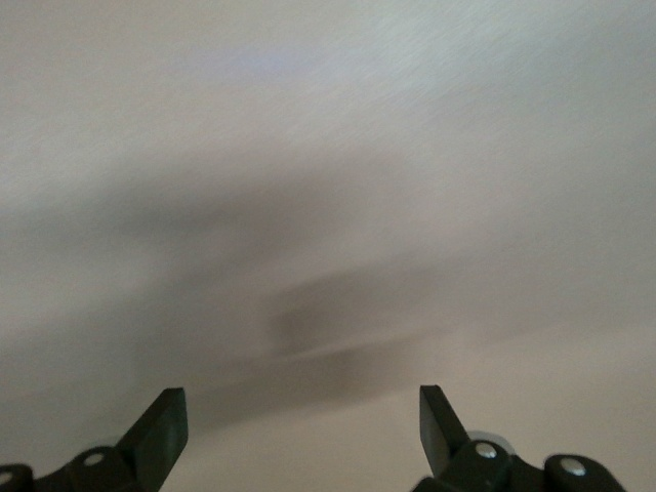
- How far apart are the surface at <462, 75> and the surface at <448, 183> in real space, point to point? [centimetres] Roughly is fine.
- 4 cm.
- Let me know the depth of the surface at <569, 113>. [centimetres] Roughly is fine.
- 16 cm.
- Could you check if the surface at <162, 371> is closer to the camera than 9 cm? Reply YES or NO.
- NO.
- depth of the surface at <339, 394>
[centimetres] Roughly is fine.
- 20 cm.
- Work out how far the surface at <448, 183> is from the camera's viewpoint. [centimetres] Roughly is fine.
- 17 cm.
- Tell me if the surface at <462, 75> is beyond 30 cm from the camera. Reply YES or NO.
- NO.
